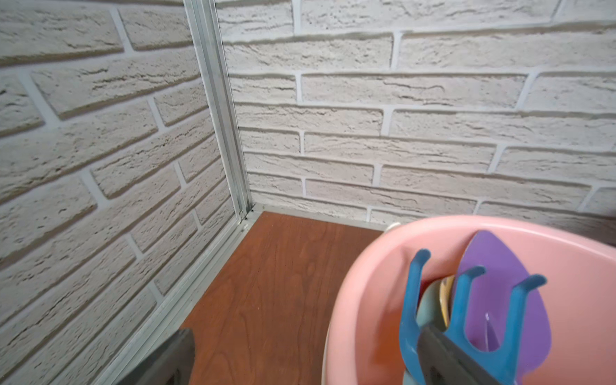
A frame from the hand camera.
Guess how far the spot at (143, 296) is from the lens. around 0.343 metres
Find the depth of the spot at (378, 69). around 0.354 metres
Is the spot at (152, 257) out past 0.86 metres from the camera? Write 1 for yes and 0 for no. 0
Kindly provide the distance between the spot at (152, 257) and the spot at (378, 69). around 0.430 metres
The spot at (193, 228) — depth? around 0.425 metres
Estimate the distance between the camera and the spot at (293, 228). around 0.449 metres
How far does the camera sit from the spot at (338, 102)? around 0.395 metres
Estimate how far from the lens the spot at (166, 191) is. around 0.363 metres
